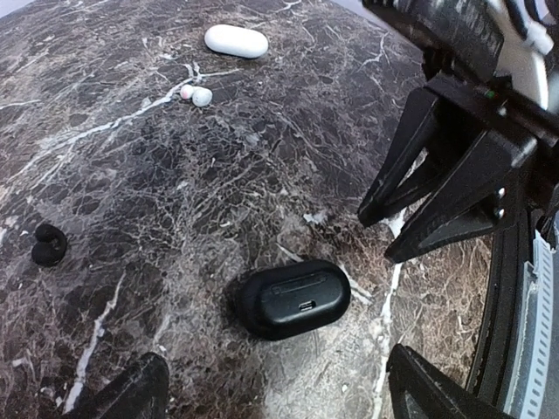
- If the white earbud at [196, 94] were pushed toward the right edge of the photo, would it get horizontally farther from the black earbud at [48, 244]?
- Yes.
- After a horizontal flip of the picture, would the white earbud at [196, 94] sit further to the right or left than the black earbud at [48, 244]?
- Left.
